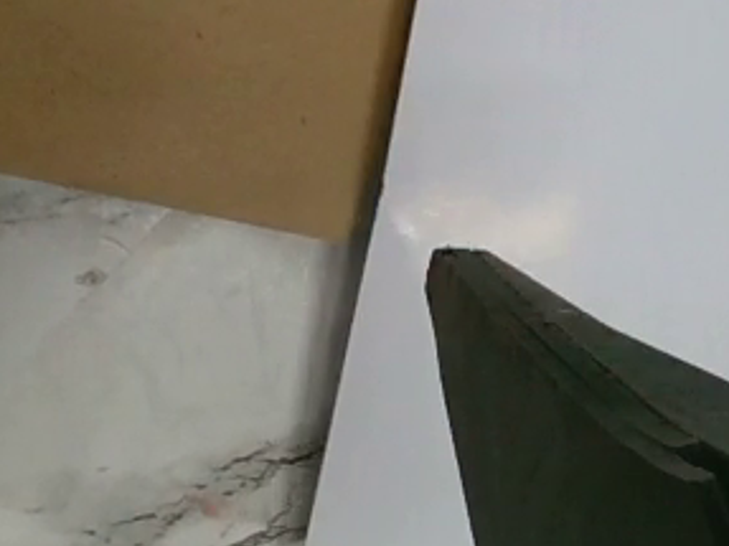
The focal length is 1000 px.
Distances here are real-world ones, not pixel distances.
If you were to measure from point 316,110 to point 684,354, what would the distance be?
0.156m

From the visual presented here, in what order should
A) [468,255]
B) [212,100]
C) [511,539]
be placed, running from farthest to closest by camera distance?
[212,100] > [468,255] > [511,539]

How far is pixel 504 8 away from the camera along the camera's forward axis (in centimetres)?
23.4

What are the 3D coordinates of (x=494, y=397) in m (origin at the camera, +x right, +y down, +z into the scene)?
(0.015, 0.015, 0.126)

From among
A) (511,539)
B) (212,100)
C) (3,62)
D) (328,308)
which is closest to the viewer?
(511,539)

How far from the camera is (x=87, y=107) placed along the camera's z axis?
0.612ft

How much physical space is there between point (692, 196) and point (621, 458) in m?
0.216

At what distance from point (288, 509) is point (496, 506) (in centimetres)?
13.5

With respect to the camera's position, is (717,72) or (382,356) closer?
(382,356)

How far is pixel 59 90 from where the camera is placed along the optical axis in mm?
182

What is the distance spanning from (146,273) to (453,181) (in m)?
0.079

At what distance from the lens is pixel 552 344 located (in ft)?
0.359

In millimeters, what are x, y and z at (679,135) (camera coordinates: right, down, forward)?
(85, -38, 281)

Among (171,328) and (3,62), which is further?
(171,328)

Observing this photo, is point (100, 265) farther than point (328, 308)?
No

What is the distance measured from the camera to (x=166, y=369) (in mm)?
219

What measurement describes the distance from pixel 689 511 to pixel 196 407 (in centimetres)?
16.1

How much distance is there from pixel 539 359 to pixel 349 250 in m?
0.128

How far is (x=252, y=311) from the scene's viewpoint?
226mm

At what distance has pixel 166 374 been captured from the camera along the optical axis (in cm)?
22.0

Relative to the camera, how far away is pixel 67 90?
0.183 m

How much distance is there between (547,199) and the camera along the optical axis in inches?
10.34

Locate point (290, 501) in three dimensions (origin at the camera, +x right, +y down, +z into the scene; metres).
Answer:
(-0.019, 0.056, 0.253)
